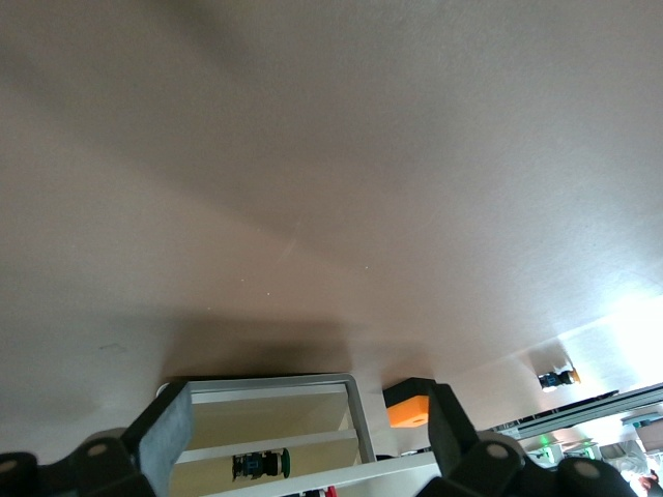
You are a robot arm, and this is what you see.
(1) Compared to the spot at pixel (256, 212), how much farther from the lens is the green-capped button seen at (260, 465)?
Solution: 10.2 inches
(2) Say which is nearer to the lens: the spot at pixel (614, 308) or the spot at pixel (310, 230).
Solution: the spot at pixel (310, 230)
(3) Does the spot at pixel (524, 197) appear closer to the camera than the spot at pixel (227, 28) in this picture?
Solution: no
